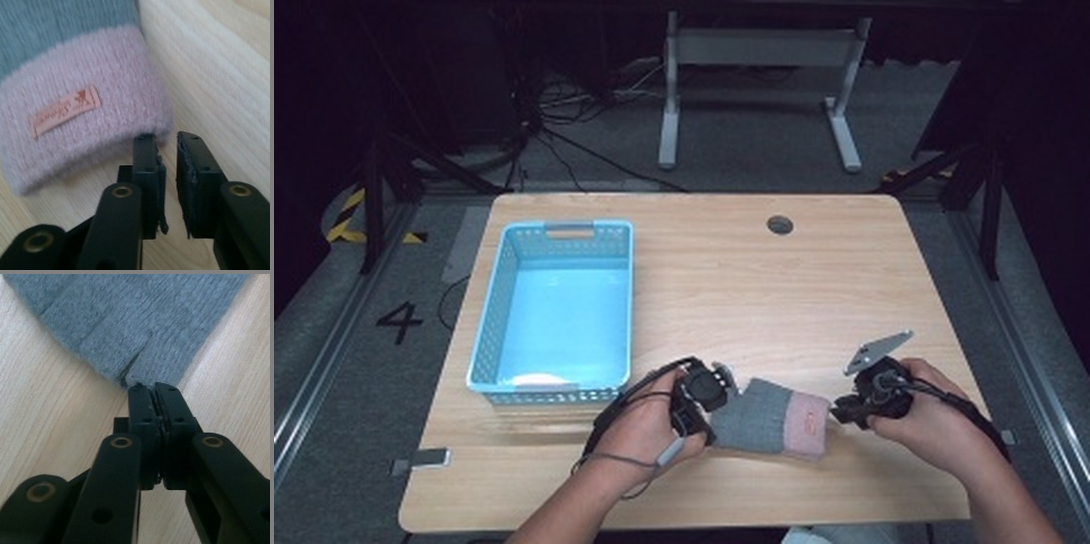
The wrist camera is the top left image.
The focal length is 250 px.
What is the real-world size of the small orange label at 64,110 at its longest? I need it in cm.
My estimate is 3.1 cm.

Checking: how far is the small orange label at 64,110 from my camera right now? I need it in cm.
Looks like 10.3 cm.

